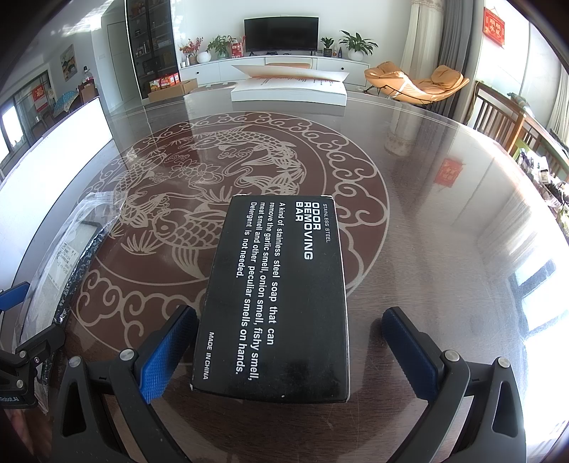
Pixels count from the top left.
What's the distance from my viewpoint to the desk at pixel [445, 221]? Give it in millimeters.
about 157mm

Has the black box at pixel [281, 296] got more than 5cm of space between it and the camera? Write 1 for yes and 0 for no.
1

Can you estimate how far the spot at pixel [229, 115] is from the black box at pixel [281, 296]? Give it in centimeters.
about 30cm

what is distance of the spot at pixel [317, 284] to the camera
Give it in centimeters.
about 9cm

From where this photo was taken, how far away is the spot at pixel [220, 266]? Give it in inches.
about 4in

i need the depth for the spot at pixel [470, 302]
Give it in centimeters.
about 11cm

